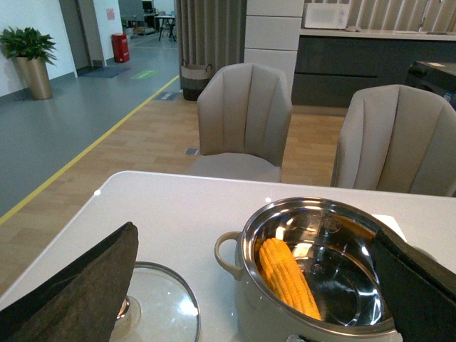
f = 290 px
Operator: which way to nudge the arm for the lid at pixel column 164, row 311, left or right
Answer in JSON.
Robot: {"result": "left"}
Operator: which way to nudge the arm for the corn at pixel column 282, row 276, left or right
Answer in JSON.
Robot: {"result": "right"}
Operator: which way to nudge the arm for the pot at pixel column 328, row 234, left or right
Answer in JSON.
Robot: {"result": "right"}
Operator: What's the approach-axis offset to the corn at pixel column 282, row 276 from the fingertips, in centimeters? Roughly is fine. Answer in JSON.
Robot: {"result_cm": 19}
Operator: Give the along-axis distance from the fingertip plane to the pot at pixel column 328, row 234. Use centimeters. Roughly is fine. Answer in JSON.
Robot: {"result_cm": 28}
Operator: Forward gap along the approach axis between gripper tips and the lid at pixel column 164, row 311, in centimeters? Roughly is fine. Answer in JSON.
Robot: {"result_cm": 21}
